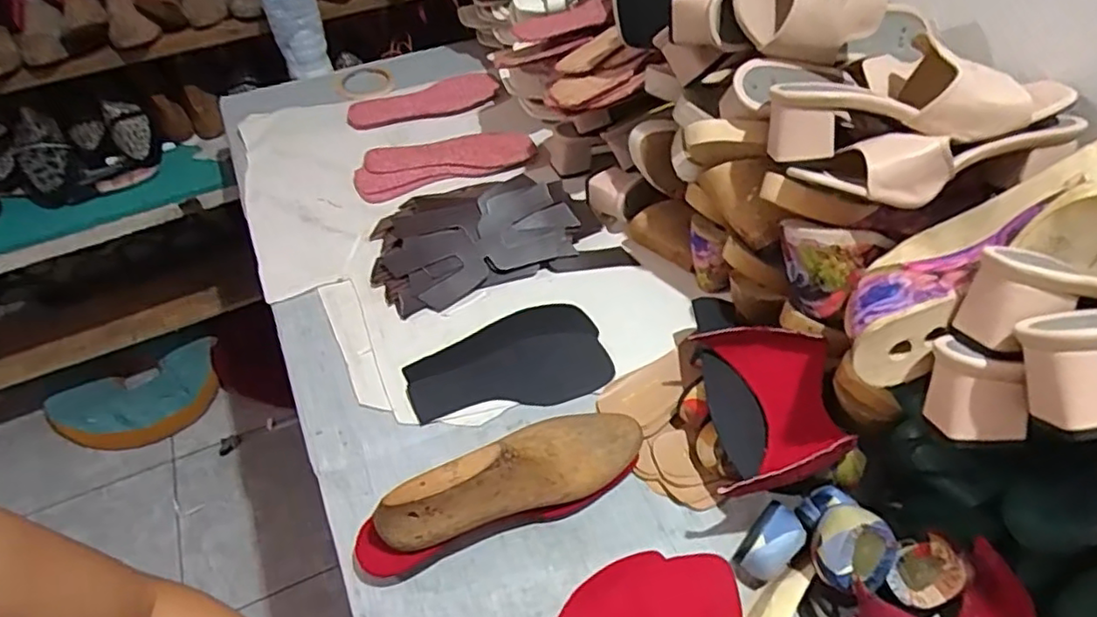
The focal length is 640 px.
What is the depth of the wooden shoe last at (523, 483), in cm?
53.5
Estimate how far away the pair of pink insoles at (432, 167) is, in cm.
91.4
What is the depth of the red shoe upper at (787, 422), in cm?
55.6
